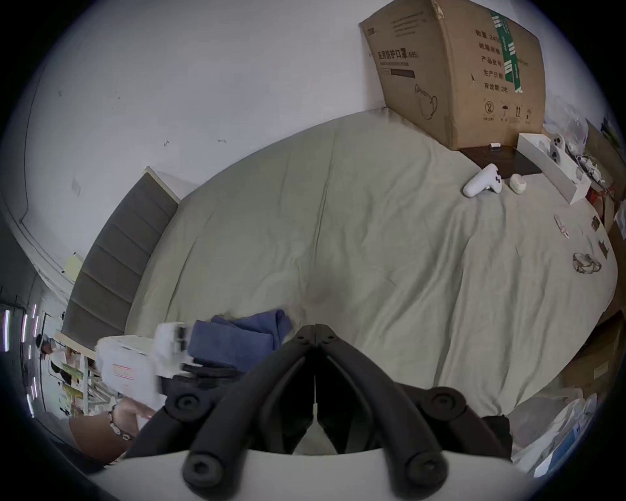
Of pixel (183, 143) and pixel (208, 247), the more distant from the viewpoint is pixel (183, 143).
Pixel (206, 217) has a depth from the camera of 26.8 inches.
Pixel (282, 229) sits 17.2 inches from the camera.
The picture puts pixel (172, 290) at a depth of 19.5 inches.
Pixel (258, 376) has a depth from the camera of 2.3 inches.
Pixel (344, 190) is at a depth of 17.1 inches.
